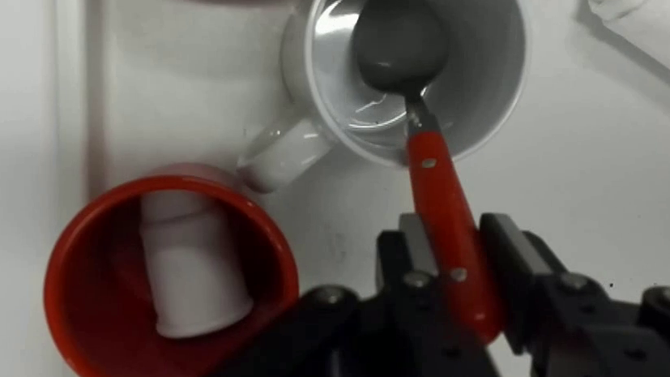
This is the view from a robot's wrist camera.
Comparing the white mug at <514, 90> with the spoon at <400, 42>, the object at greater depth is the spoon.
As for point <450, 263> and point <10, 86>, the farther away is point <10, 86>.
The range from the camera to point <559, 14> is 0.307 m.
